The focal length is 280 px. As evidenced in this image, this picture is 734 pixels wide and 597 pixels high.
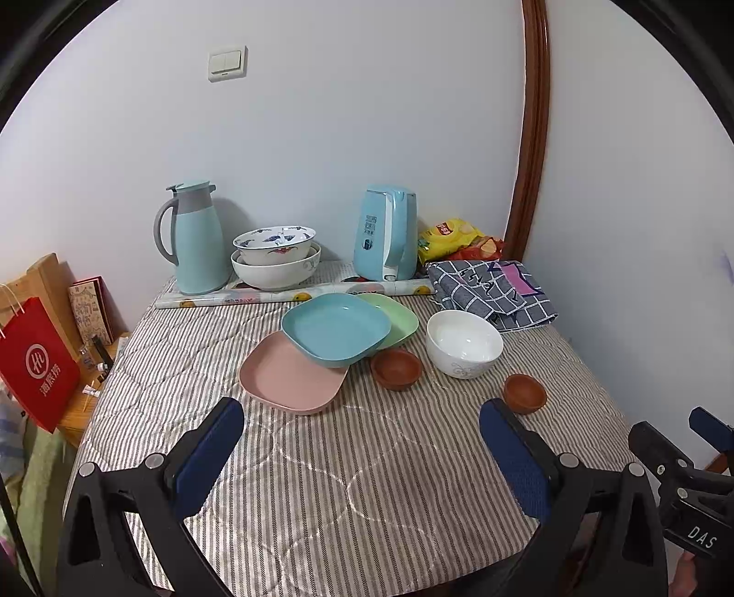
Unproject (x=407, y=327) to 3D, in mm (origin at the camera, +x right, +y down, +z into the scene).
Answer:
(69, 48, 479)

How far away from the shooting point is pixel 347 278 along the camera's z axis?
2.126 ft

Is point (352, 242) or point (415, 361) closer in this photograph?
point (415, 361)

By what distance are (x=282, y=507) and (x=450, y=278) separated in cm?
47.4

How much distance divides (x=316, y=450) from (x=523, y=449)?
0.27 meters

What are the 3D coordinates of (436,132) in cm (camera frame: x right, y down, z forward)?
(17.5, -42.5, 61.6)

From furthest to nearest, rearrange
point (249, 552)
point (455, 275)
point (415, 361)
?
1. point (455, 275)
2. point (415, 361)
3. point (249, 552)

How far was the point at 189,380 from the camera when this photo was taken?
35.2cm

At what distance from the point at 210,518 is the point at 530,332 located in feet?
2.04

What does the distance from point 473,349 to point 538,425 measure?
6.42 inches

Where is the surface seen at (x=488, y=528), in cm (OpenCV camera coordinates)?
(13.3, 24.2, 20.6)

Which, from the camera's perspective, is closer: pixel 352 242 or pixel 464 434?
pixel 464 434

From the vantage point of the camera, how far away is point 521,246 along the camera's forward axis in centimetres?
77.6

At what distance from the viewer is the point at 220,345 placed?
1.389 feet

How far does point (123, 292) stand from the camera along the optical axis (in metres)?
0.61

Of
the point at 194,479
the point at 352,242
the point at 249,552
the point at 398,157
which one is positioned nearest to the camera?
the point at 194,479

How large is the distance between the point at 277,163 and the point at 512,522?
0.77 m

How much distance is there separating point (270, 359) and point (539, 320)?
53.0 centimetres

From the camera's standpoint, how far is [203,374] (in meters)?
0.37

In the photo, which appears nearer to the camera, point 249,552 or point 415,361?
point 249,552

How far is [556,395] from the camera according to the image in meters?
0.37

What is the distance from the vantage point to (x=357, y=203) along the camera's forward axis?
676mm

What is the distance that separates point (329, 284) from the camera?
568 mm
